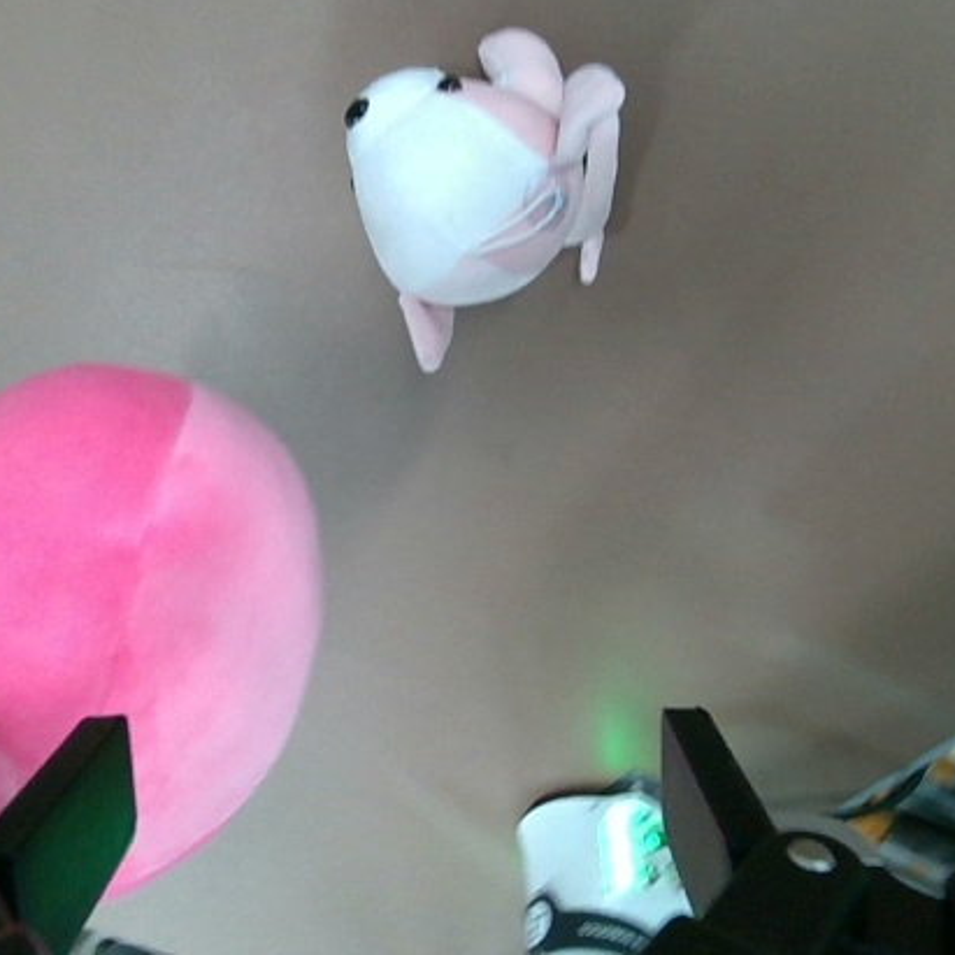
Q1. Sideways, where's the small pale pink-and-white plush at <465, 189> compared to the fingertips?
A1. right 1.6 centimetres

